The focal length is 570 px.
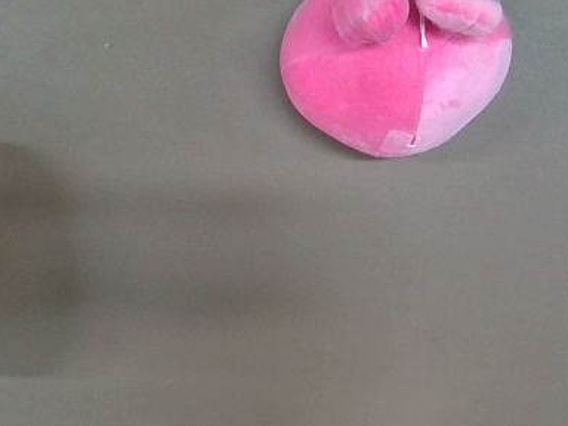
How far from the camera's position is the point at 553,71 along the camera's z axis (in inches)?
21.26

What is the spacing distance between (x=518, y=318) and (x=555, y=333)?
4.4cm

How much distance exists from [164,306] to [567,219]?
42.8 cm

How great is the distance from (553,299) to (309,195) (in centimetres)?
27.7

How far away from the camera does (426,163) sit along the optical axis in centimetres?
56.6

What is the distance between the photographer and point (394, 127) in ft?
1.500

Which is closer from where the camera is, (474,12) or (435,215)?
(474,12)

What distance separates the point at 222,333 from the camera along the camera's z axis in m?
0.617

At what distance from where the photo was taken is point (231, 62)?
22.34 inches

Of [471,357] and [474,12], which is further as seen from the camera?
[471,357]

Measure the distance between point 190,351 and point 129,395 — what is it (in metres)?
0.091

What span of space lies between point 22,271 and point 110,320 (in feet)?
0.346

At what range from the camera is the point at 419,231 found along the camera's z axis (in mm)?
578

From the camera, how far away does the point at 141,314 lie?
622mm

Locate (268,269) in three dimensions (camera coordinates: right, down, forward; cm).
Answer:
(-1.6, 6.0, 60.0)

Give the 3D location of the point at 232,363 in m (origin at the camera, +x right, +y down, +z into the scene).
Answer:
(-0.056, 0.165, 0.622)

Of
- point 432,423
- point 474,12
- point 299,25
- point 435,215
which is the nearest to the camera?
point 474,12

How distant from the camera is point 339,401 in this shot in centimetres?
61.9

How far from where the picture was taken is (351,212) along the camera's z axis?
22.89 inches

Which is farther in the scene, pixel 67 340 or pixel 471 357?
pixel 67 340

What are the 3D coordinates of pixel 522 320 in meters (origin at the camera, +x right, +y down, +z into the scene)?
(0.253, 0.113, 0.584)

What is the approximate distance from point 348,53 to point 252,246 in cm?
24.0

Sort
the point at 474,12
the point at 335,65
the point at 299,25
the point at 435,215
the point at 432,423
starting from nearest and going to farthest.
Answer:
the point at 474,12
the point at 335,65
the point at 299,25
the point at 435,215
the point at 432,423
